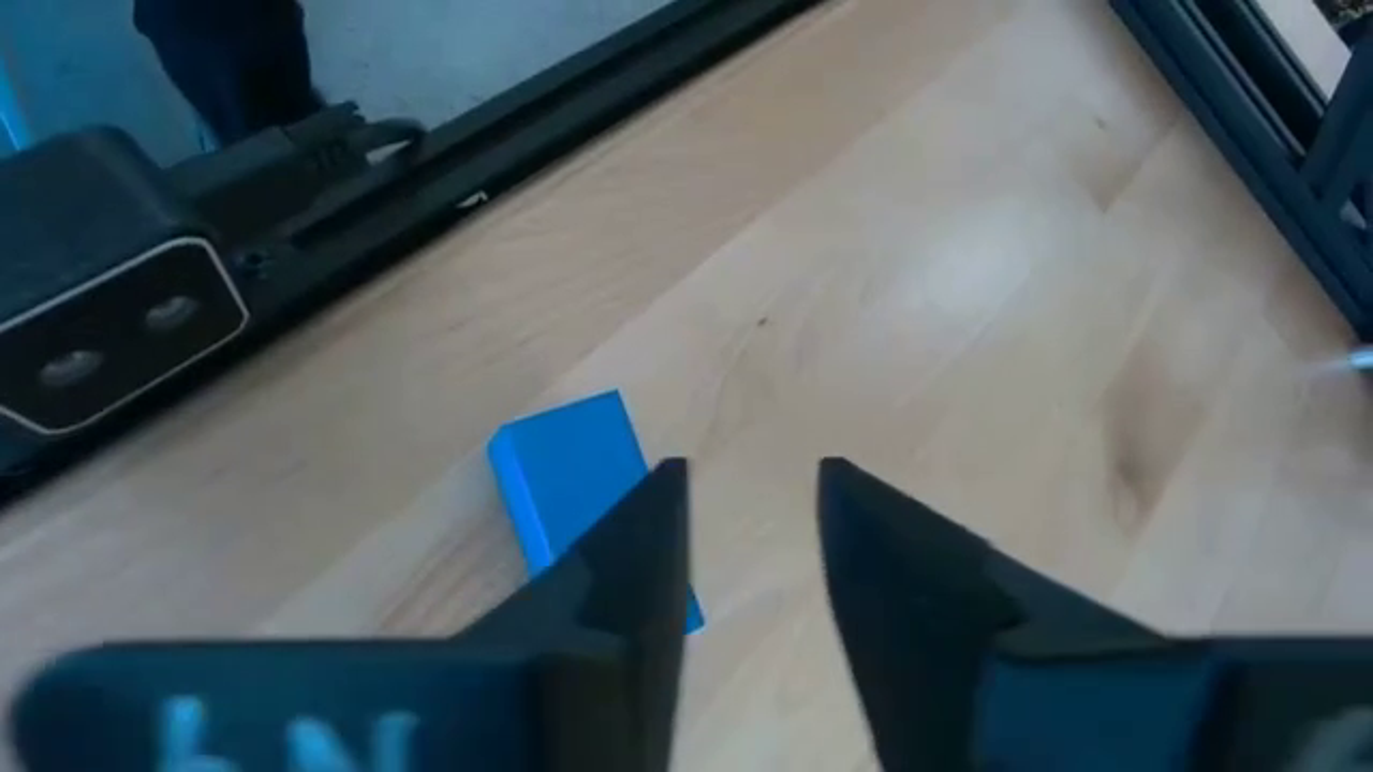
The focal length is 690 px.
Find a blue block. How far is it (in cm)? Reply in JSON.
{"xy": [565, 453], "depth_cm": 15.8}
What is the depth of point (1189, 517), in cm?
28.3
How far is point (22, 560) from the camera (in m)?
0.139
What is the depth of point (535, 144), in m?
0.204
